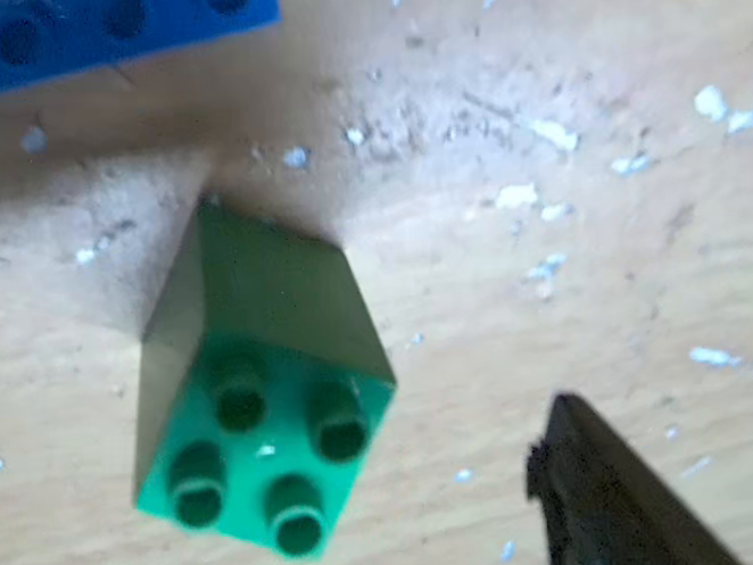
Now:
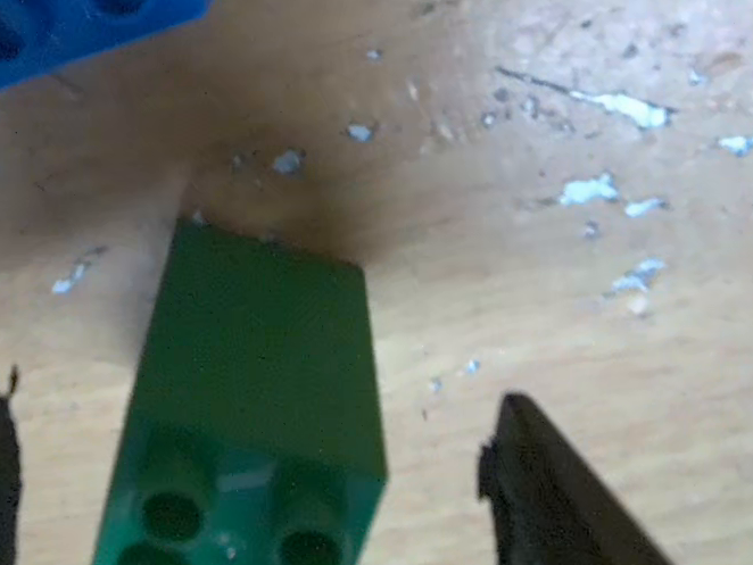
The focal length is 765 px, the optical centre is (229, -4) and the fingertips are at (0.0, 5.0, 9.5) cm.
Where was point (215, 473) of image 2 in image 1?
[270, 375]
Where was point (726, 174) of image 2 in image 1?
[613, 189]
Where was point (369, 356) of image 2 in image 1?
[365, 309]
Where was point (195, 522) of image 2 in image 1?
[257, 412]
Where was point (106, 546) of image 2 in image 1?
[167, 443]
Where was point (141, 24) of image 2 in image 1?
[237, 21]
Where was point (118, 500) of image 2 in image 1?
[190, 397]
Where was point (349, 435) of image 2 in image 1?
[364, 356]
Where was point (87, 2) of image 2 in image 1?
[196, 0]
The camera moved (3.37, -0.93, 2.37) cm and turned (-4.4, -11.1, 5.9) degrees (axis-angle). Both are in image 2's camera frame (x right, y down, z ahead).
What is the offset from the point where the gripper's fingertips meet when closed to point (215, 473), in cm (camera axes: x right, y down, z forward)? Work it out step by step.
Match in image 1: (270, 375)
Lens distortion: small
Without the rotation = (270, 375) rotated by (4.4, 11.1, -5.9) degrees = (454, 302)
Disparity in x = 454 - 215 = 239 px
Pixels from centre = 454 - 229 = 225 px
Depth = (focal length * move right - pixels from centre * move ahead) / disparity = (765 * 3.37 - 225 * 2.37) / 239 = (2578.05 - 533.25) / 239 = 2044.8 / 239 = 8.6 cm
Right of the camera ~ -0.2 cm
Down from the camera ~ 5.0 cm
From the fingertips = (right, down, depth) - fingertips = (-0.2, 5.0, 8.6) - (0.0, 5.0, 9.5) = (-0.2, 0.0, -0.9) cm
Between the fingers? yes
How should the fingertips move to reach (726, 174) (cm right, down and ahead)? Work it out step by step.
Match in image 1: (613, 189)
Lens distortion: small
Without the rotation = (613, 189) rotated by (4.4, 11.1, -5.9) degrees = (831, 96)
Disparity in x = 831 - 726 = 105 px
Pixels from centre = 831 - 229 = 602 px
Depth = (focal length * move right - pixels from centre * move ahead) / disparity = (765 * 3.37 - 602 * 2.37) / 105 = (2578.05 - 1426.74) / 105 = 1151.31 / 105 = 11.0 cm
Right of the camera ~ 7.1 cm
Down from the camera ~ 2.4 cm
From the fingertips = (right, down, depth) - fingertips = (7.1, 2.4, 11.0) - (0.0, 5.0, 9.5) = (7.1, -2.6, 1.5) cm
Between the fingers? no
